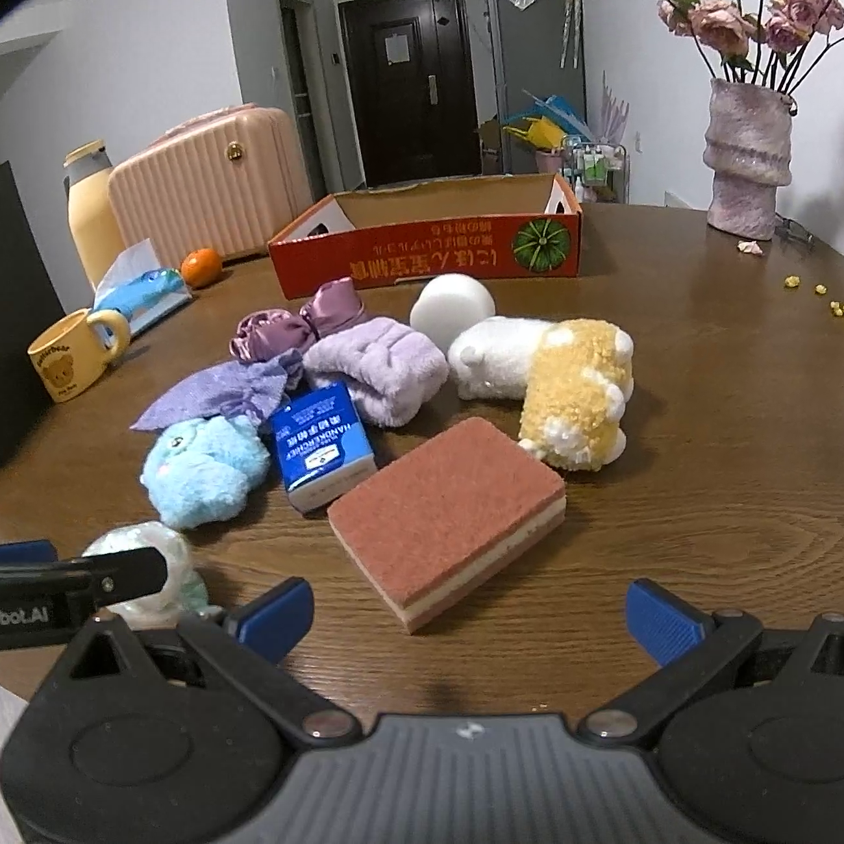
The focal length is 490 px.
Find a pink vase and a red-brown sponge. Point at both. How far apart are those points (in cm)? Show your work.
Pink vase: pixel (750, 121), depth ≈ 43.9 cm
Red-brown sponge: pixel (443, 517), depth ≈ 21.8 cm
Offset across the image ≈ 62.1 cm
Depth offset = 43.9 − 21.8 = 22.1 cm
Distance = √(offset across the image² + depth offset²) = √(62.1² + 22.1²) = 65.9 cm
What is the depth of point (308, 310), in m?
0.339
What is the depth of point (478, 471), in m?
0.235
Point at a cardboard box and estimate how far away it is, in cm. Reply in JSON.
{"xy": [483, 226], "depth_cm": 42.9}
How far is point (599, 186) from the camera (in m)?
1.811
